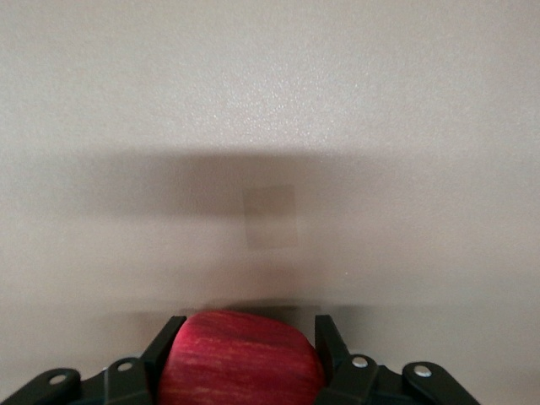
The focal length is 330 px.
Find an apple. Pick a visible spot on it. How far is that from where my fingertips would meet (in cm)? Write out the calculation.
Where the fingertips would meet: at (252, 329), depth ≈ 16.4 cm
Apple: at (231, 358), depth ≈ 11.1 cm
Ahead = object depth - fingertip depth = 11.1 - 16.4 = -5.3 cm
Right of the fingertips ≈ -0.4 cm
Down from the fingertips ≈ -1.0 cm
Total distance = sqrt(ahead^2 + right^2 + down^2) = sqrt((-5.3)^2 + (-0.4)^2 + (-1.0)^2) = 5.4 cm
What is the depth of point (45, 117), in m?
0.137
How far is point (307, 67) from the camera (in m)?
0.137
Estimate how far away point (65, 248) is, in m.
0.147
